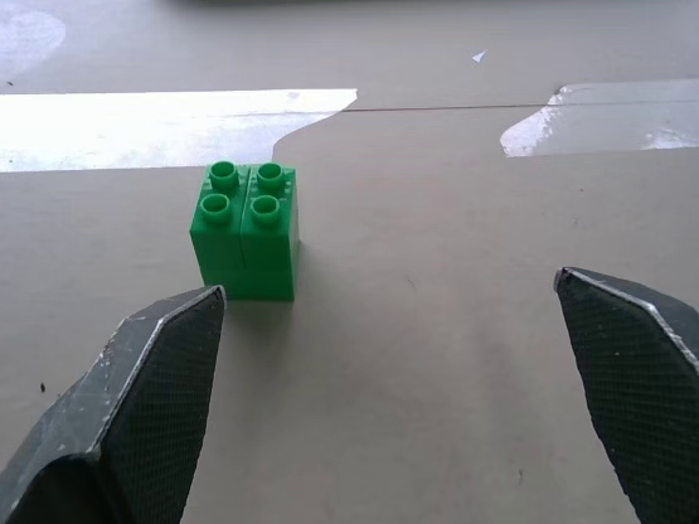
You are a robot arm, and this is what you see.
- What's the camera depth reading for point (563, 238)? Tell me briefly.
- The depth is 0.196 m.
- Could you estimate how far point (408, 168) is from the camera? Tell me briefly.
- Point (408, 168) sits about 0.222 m away.
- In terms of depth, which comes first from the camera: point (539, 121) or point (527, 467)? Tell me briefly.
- Point (527, 467) is the nearer one.
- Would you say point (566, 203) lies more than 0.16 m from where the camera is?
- Yes.
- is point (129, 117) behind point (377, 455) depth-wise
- Yes.
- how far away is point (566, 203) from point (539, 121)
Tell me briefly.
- My estimate is 0.062 m.
